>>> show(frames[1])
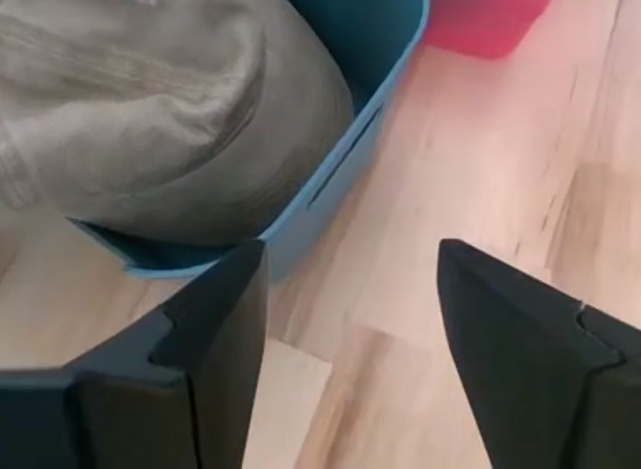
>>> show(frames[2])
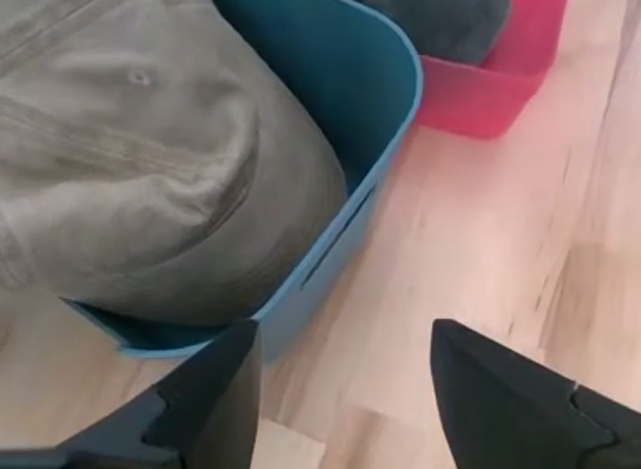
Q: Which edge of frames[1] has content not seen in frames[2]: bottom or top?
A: bottom
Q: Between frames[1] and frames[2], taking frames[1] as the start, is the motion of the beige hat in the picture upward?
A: no
